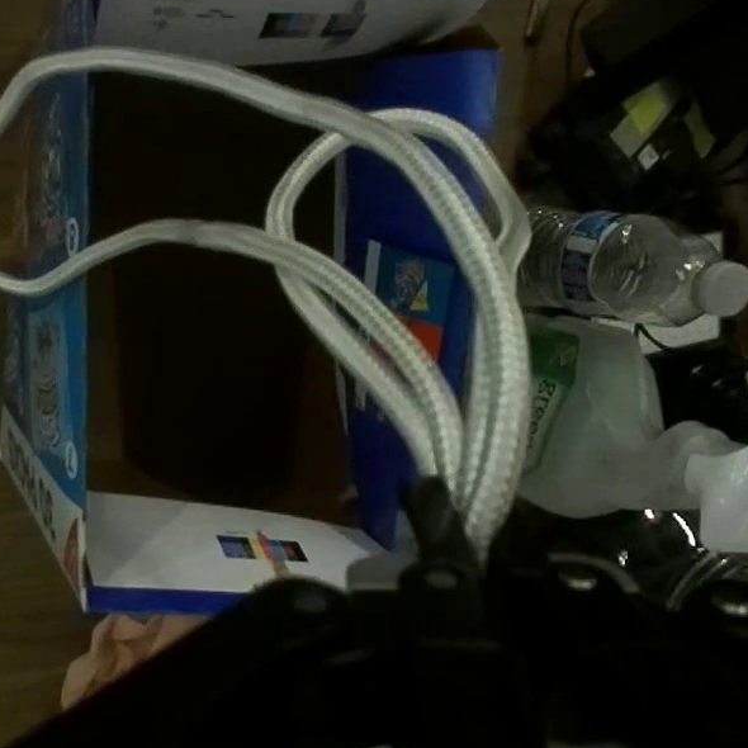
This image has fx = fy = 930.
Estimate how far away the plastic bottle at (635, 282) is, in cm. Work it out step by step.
Actual span ~ 5.8 cm
Edges: (630, 320), (645, 216)
Span in the image = sqrt((645 - 630)**2 + (320 - 216)**2) = 105 px
Depth = focal length * actual span / span in the image = 930 * 5.8 / 105 = 51.4 cm
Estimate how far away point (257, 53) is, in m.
0.372
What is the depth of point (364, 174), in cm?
41.2
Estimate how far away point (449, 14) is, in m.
0.372
